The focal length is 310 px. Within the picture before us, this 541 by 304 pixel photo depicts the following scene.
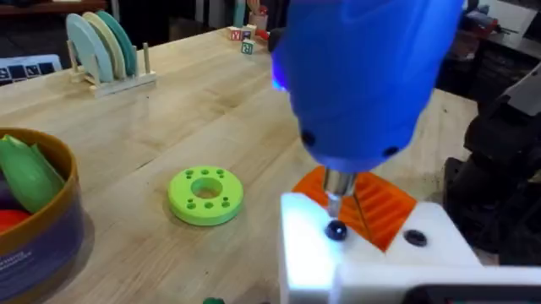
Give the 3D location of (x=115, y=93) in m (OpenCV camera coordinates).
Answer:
(-0.273, -0.111, 0.550)

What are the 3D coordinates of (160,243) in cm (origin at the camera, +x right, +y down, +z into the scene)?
(-11.2, 9.2, 32.1)

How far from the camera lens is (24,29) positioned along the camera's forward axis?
1.433m

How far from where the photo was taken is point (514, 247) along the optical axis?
38.6cm

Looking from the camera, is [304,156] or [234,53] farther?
[234,53]

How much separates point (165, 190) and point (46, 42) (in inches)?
62.92

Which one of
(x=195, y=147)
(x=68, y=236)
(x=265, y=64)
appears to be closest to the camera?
(x=68, y=236)

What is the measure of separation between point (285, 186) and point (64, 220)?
263mm

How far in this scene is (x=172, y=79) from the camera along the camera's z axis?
63.3cm

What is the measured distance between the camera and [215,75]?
0.684 metres

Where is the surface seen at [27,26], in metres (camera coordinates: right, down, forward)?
(-1.119, -0.599, 1.432)

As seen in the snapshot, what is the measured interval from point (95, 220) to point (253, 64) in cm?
56.2

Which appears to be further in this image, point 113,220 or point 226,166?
point 226,166

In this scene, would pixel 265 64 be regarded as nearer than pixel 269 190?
No

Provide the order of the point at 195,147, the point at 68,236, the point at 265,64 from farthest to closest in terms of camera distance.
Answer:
the point at 265,64
the point at 195,147
the point at 68,236

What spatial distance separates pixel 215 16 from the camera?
9.328 feet

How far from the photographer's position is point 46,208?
0.212 metres

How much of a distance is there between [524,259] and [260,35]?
822 mm

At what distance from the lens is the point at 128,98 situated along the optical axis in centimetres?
54.4

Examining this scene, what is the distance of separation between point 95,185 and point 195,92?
29.2 centimetres

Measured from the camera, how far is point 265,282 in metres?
0.306

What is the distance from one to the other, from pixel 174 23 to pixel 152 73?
6.985 ft

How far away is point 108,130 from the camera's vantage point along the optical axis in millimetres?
460
